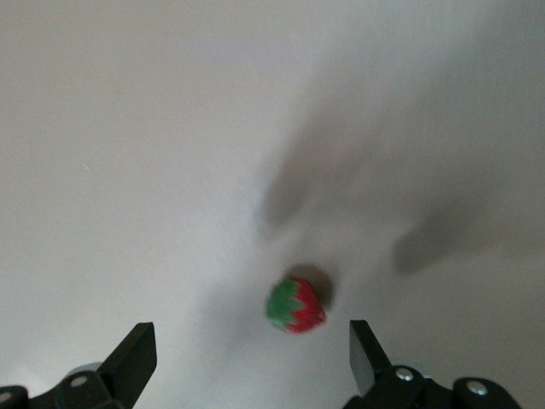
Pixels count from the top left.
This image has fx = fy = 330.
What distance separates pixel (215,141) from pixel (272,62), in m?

About 0.052 m, straight-line.

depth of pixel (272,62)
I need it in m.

Approximately 0.158 m.

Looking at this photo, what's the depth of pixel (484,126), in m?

Looks like 0.139 m.

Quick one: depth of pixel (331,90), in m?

Its depth is about 0.154 m.

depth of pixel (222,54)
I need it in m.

0.164 m from the camera.

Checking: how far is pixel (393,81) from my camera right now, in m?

It's about 0.144 m away.

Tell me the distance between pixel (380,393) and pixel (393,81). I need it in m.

Best guess: 0.122 m.

